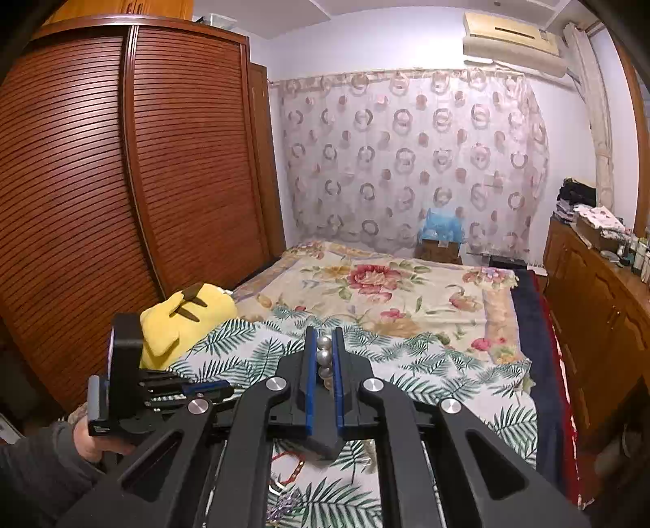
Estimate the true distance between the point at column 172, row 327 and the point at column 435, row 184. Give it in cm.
about 197 cm
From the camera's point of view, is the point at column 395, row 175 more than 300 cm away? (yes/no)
no
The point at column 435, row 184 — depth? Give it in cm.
about 177 cm
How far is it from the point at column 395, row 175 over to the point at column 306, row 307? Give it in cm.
about 140 cm
